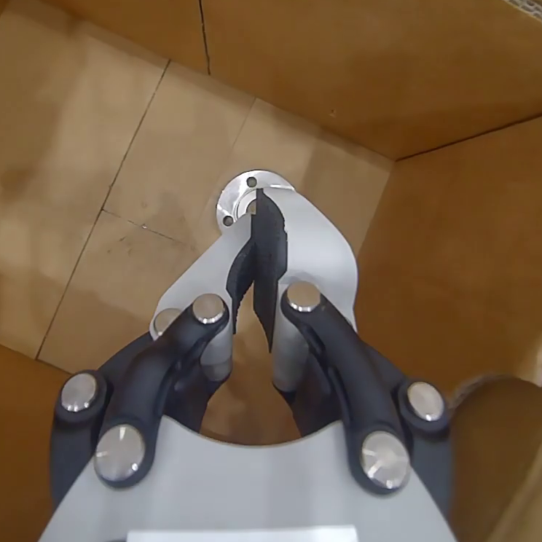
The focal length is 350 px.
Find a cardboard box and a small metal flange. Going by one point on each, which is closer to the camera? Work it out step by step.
Cardboard box: pixel (316, 27), depth: about 13.1 cm
Small metal flange: pixel (241, 194), depth: about 23.3 cm
Depths: 13.1 < 23.3
Closer to the camera: cardboard box
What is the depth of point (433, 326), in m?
0.142
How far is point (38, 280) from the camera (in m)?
0.233
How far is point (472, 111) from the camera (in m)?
0.143
